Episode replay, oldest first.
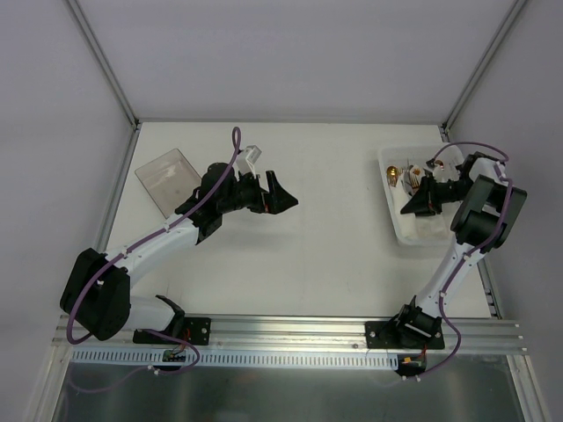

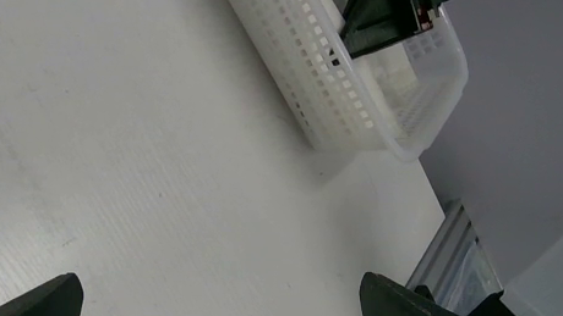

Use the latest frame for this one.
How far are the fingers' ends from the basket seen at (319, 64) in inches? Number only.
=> 13.1
